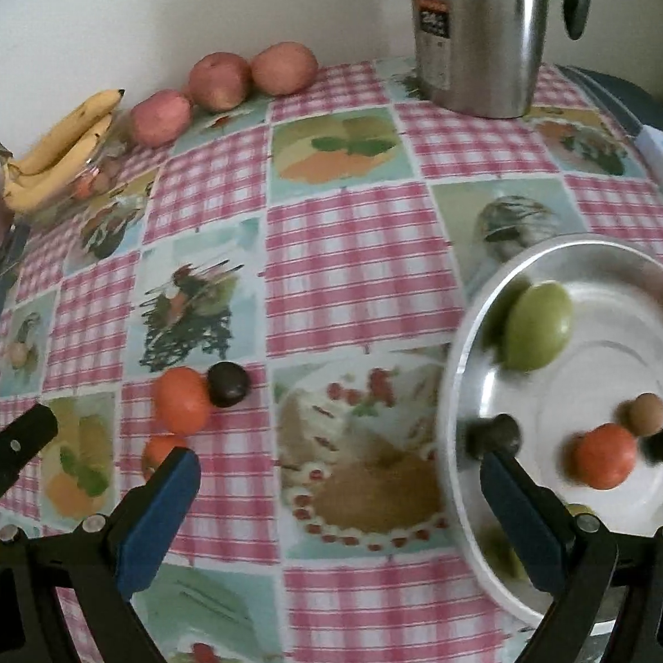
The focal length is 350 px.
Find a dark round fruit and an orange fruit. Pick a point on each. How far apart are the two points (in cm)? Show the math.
Dark round fruit: pixel (228, 381), depth ≈ 19.0 cm
Orange fruit: pixel (181, 404), depth ≈ 17.8 cm
Difference in the image plane ≈ 2.8 cm
Depth difference = 19.0 − 17.8 = 1.2 cm
Distance = √(difference in the image plane² + depth difference²) = √(2.8² + 1.2²) = 3.0 cm
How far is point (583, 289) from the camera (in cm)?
18.0
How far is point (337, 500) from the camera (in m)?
0.178
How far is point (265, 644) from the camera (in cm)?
15.1
